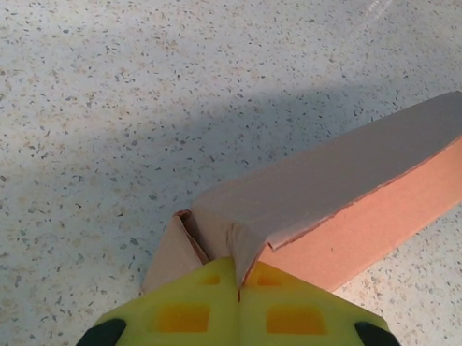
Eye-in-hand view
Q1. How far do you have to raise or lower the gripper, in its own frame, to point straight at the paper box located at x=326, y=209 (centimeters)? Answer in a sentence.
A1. Go 1.8 cm up.

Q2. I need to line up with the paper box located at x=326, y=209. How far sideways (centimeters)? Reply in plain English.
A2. For the paper box located at x=326, y=209: 2.2 cm to the right.

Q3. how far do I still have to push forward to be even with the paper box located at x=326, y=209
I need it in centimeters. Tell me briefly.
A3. 0.7 cm along the approach axis.

